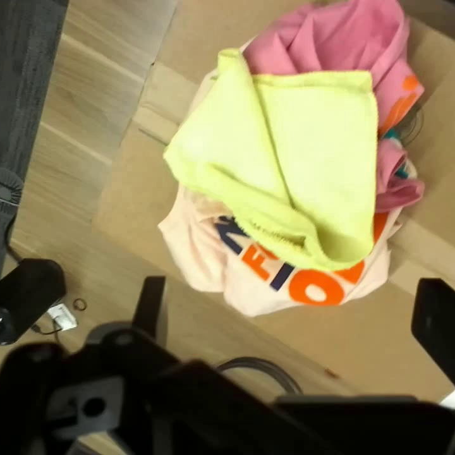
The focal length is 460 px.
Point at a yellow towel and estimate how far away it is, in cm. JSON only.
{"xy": [271, 149], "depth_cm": 38.4}
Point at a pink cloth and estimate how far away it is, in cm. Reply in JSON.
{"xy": [342, 36], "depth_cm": 36.5}
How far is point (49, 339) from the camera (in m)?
1.10
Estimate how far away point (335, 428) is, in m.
0.09
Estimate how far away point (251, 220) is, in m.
0.41
